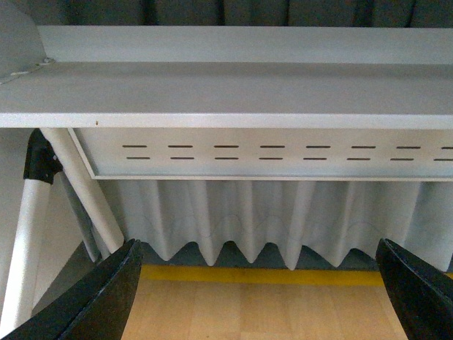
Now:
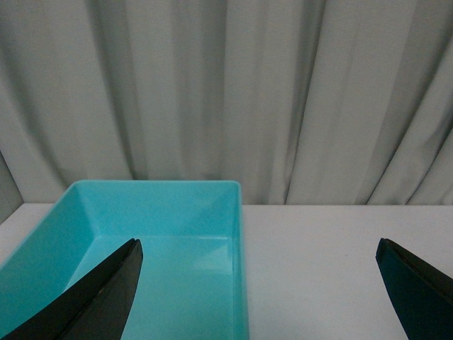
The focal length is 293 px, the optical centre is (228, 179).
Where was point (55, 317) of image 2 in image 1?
on the gripper
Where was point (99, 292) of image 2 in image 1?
on the gripper
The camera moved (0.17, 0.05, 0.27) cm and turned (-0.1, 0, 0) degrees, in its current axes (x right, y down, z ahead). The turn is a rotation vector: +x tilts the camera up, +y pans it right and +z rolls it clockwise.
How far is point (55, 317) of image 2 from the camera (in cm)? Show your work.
Match in image 1: it moves with the camera, so can't triangulate
Depth ≈ 6.4 cm
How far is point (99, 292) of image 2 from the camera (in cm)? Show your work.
Match in image 1: it moves with the camera, so can't triangulate
Depth ≈ 7.3 cm
